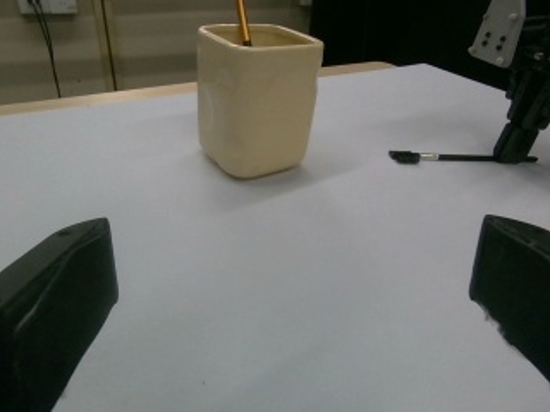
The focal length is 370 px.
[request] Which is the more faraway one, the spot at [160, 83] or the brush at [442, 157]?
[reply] The spot at [160, 83] is the more distant one.
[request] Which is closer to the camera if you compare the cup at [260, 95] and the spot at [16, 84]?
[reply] Closer: the cup at [260, 95]
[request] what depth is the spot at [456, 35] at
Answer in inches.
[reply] Roughly 46.3 inches from the viewpoint.
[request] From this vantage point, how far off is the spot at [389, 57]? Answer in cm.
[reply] Maybe 143.6 centimeters.
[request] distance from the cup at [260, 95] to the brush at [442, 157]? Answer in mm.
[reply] Best guess: 219 millimeters.
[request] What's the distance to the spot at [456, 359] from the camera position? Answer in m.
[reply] I'd estimate 0.200 meters.
